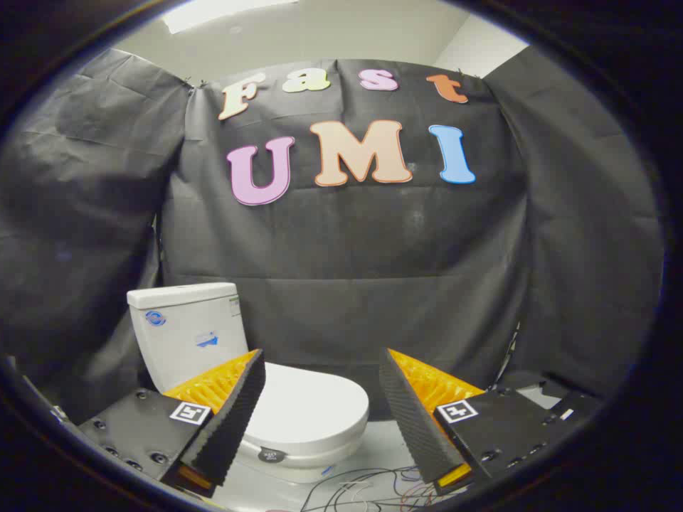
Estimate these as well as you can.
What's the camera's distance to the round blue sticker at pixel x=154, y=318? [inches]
Around 15.4in.

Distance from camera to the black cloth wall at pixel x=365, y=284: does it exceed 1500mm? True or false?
False.

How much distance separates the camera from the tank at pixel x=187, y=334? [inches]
Around 18.3in.

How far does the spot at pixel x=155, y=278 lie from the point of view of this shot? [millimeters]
Around 755mm.

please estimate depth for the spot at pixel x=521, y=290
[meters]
Around 0.740m.

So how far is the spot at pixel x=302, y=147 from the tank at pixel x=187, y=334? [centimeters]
Around 81.5cm.

